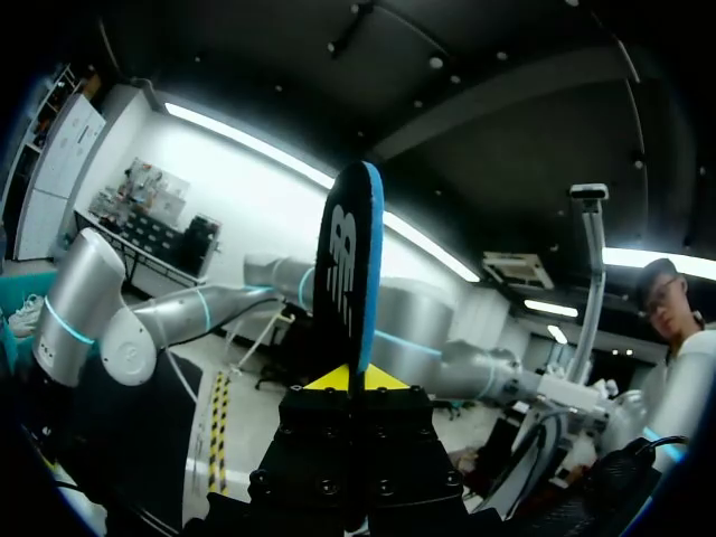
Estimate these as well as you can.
true distance the spot at (473, 97) to the spot at (397, 245) (centimeters) = 258
the spot at (473, 97) depth estimate (centimeters) = 127
estimated 3D distance, the spot at (493, 395) to the spot at (450, 226) (centimeters) = 365
the spot at (239, 93) distance from lens (centimeters) = 217
which farther the spot at (542, 161) or the spot at (450, 226) = spot at (450, 226)
the spot at (397, 245) distance from viewpoint (centimeters) = 367
depth reading for the spot at (436, 422) (centimeters) = 284
